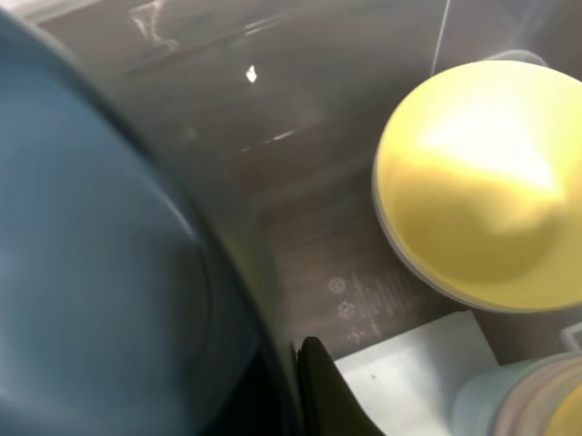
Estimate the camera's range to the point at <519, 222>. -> That's 8.5 in.
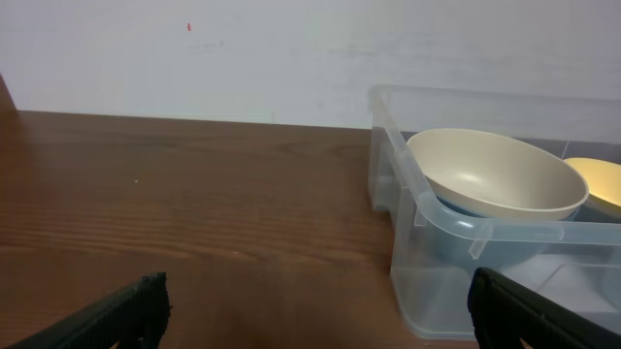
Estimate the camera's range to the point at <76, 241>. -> That's 12.6 in.
